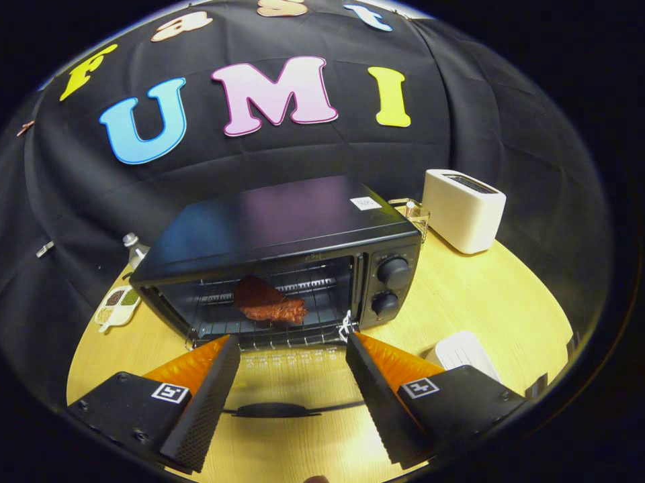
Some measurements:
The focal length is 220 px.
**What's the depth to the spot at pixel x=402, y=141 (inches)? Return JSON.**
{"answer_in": 28.1}

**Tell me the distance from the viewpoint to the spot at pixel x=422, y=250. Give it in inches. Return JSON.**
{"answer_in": 18.8}

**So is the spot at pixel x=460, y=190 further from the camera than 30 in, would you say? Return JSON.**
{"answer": false}

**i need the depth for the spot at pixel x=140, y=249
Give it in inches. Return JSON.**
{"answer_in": 11.8}

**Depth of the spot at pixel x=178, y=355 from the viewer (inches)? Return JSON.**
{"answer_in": 10.3}

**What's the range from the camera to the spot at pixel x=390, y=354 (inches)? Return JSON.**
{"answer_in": 4.2}

